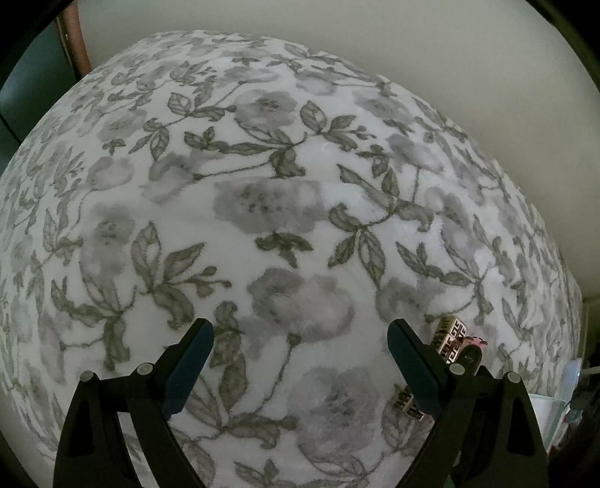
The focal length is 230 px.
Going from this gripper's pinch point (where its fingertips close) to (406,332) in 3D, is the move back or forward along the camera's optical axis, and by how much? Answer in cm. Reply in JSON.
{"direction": "back", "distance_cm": 3.7}

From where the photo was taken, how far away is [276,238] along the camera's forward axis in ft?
0.50

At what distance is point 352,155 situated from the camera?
18.3 cm

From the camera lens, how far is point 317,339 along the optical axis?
138 mm

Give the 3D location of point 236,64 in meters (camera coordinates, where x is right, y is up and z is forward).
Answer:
(-0.083, 0.255, 0.216)

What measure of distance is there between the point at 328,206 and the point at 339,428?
0.16 metres

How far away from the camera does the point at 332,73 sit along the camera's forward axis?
0.23 meters

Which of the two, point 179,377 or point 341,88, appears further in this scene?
point 341,88

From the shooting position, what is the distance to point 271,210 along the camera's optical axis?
0.16 m

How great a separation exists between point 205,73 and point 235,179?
205mm

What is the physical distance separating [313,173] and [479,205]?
0.19 metres

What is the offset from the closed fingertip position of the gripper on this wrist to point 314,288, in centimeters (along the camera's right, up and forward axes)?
(1.0, 1.5, 1.6)

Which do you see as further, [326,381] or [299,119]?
[299,119]

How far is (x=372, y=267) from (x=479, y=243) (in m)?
0.12

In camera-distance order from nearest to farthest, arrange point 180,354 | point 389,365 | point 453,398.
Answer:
point 453,398
point 180,354
point 389,365

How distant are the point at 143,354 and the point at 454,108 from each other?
1.546ft

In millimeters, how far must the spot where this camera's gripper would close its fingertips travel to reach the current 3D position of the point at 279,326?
15

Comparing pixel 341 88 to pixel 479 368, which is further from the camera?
pixel 341 88

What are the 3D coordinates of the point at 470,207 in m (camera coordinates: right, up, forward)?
(0.180, 0.053, 0.190)

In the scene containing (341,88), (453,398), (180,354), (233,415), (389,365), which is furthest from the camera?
(341,88)

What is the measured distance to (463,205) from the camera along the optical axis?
18.9cm

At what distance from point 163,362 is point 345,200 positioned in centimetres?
15.1

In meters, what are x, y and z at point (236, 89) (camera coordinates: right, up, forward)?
(-0.069, 0.184, 0.197)

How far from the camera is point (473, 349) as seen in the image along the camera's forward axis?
0.12 m

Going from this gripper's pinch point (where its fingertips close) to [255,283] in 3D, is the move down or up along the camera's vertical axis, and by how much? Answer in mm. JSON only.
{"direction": "up", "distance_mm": 19}

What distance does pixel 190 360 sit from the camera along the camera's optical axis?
0.08m

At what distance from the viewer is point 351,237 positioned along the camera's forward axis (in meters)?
0.16
